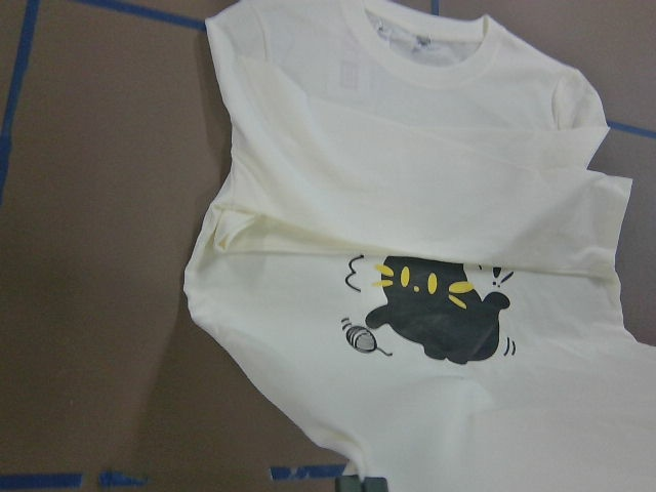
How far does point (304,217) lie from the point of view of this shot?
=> 18.1 in
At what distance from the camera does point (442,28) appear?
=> 21.8 in
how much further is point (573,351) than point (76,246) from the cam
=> 5.2 in
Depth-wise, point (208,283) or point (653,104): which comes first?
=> point (208,283)
